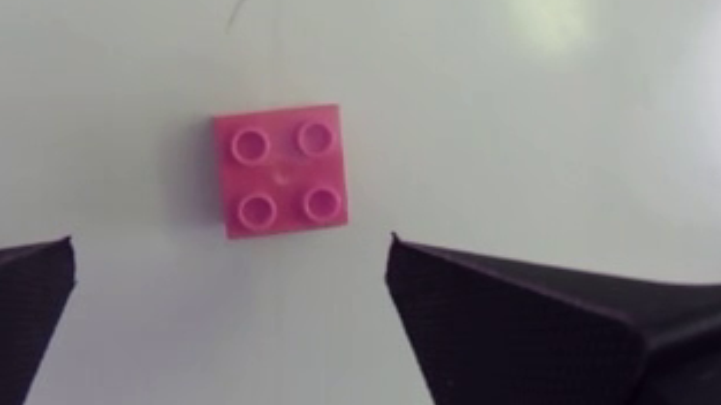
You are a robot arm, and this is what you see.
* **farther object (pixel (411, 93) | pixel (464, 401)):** Pixel (411, 93)
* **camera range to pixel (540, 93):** 16.8 cm
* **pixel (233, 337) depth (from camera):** 15.5 cm
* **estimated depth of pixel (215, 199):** 14.5 cm
